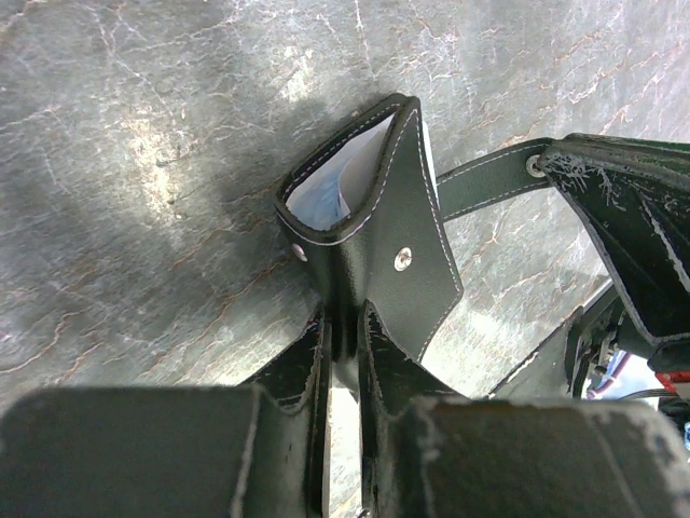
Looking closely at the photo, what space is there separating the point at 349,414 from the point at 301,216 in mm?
109

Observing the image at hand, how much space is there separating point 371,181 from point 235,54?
0.167 ft

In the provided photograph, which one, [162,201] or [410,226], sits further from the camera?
[410,226]

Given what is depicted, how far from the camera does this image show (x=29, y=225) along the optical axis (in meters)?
0.10

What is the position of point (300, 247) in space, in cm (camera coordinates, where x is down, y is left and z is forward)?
(-0.4, 1.5, 12.2)

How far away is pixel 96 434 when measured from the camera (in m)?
0.03

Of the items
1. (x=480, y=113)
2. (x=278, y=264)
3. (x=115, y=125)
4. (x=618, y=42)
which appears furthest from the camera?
(x=618, y=42)

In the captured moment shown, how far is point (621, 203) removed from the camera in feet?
0.48

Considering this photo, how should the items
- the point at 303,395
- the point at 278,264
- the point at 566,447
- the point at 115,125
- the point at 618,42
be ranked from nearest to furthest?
the point at 566,447 → the point at 303,395 → the point at 115,125 → the point at 278,264 → the point at 618,42

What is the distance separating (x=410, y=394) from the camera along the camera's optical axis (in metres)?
0.07

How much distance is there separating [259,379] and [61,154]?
0.07 meters

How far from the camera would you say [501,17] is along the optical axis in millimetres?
187

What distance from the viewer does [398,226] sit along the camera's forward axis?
13.8cm

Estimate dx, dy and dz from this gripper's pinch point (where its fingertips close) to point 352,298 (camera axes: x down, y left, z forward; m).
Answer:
(-0.008, -0.002, -0.019)

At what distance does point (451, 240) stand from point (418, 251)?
5.9 centimetres

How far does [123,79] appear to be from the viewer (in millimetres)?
100

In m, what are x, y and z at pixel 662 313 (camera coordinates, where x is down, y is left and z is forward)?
(0.019, -0.112, 0.150)

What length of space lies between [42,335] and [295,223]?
6.9cm

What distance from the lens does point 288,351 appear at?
0.331ft

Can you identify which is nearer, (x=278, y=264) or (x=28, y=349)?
(x=28, y=349)

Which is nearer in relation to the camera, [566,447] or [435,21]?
[566,447]

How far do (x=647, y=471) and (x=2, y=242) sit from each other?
11.9 cm

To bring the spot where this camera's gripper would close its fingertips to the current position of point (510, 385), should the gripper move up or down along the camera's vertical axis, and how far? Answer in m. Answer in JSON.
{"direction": "down", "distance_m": 0.072}

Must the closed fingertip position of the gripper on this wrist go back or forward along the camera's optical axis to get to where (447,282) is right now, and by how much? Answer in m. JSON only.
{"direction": "forward", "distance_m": 0.030}

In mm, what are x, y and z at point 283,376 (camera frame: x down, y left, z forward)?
(23, 14, 85)

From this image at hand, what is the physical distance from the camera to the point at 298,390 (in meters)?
0.08

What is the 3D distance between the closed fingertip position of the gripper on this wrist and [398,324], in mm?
24
